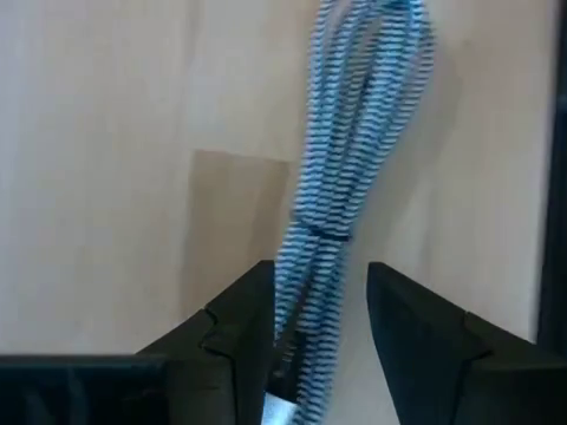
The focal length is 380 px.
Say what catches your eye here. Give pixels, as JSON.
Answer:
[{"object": "braided USB cable", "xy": [341, 202]}]

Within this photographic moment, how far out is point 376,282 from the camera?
91mm

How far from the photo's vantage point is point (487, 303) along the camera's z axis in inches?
5.65

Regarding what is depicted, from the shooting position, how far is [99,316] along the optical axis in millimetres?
111

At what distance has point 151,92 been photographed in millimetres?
117

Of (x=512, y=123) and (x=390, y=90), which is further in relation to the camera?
(x=512, y=123)

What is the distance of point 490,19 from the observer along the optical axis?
0.147 metres

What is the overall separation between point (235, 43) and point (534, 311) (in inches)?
5.88

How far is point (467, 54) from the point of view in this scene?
0.473 ft

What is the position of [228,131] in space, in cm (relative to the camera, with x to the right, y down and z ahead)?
(-1.7, -2.6, 12.2)

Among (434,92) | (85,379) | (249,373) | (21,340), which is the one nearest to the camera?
(85,379)

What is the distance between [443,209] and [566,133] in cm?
6.3

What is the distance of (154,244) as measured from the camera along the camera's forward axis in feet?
0.379

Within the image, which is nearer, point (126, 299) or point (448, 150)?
point (126, 299)

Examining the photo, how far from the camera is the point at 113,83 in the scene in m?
0.114

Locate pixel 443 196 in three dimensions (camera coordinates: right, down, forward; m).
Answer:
(0.059, -0.006, 0.140)

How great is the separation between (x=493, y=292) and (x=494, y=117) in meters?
0.067

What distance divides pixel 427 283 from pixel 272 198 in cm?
6.4
